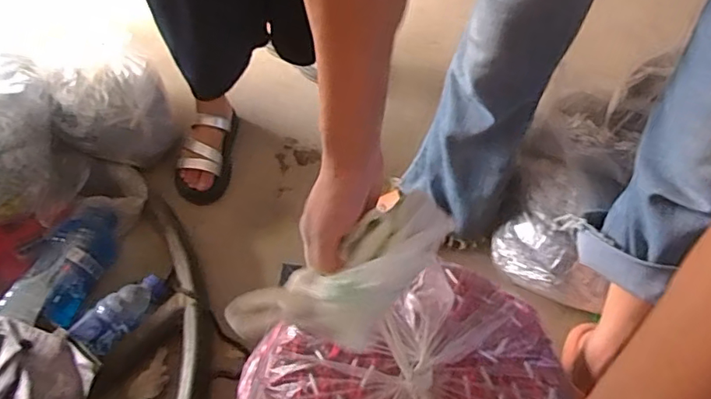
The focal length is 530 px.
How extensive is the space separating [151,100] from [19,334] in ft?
1.481

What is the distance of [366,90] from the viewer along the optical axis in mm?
409

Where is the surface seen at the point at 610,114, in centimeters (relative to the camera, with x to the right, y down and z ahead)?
(36.4, -12.2, 75.5)

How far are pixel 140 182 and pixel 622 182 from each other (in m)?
0.820

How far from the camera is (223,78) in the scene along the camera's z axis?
3.381 ft

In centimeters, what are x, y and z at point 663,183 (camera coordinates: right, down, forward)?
(32.4, -1.7, 56.1)

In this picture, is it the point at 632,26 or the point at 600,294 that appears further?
the point at 632,26

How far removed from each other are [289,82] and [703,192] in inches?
36.54

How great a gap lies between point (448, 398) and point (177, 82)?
939 millimetres

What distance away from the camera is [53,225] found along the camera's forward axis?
35.49 inches

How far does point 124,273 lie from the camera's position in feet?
3.074

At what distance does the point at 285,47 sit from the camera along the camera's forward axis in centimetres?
111.0

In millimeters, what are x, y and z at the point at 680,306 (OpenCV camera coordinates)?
(164, 53, 271)

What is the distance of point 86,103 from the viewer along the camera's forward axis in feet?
3.087

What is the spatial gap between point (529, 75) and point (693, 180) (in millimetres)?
206

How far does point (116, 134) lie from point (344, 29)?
0.718 meters

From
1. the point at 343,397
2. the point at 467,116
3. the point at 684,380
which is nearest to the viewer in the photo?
the point at 684,380

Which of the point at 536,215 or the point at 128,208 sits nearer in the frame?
the point at 536,215

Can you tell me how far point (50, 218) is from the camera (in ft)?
2.937

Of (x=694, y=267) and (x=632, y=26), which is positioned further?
(x=632, y=26)

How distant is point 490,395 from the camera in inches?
19.44

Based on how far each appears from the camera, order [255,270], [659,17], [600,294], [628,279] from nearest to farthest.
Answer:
[628,279]
[600,294]
[255,270]
[659,17]

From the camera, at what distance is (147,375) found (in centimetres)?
81.6
